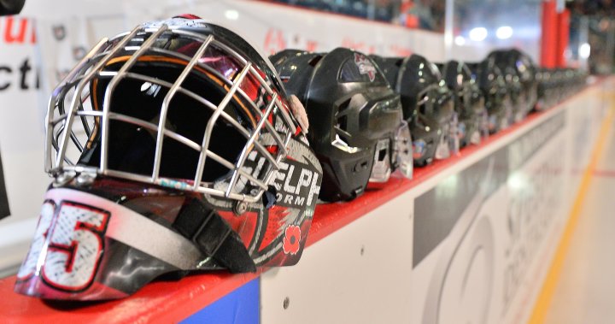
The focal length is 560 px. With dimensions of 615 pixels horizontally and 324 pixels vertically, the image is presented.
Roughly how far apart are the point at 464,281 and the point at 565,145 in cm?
282

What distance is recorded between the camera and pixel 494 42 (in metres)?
8.95

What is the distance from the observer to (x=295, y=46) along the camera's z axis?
397cm

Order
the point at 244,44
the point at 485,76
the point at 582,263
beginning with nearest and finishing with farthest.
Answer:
the point at 244,44 → the point at 485,76 → the point at 582,263

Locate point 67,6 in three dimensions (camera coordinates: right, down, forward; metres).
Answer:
(-1.04, -0.67, 2.40)

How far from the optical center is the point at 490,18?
8.79m

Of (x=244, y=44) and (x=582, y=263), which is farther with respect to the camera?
(x=582, y=263)

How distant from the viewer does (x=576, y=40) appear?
15.5 m

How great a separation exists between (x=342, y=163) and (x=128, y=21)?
81.1 inches

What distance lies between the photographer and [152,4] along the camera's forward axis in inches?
108

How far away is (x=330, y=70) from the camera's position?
939mm

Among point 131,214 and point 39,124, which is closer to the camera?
point 131,214

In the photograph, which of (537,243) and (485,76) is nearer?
(485,76)

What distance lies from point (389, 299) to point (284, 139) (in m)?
0.52

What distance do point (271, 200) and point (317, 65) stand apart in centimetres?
34

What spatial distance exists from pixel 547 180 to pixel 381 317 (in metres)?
2.40

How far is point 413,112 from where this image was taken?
1278 mm

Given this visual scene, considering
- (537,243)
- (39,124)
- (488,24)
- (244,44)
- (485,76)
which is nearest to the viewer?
(244,44)

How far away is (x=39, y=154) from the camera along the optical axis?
2336 millimetres

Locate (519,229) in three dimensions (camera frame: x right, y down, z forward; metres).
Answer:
(0.88, 0.28, 2.29)

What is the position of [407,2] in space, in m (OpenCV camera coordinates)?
(1.13, -1.80, 6.28)

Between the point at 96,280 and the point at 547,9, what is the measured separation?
9.83 m

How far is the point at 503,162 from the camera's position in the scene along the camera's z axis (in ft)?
6.52
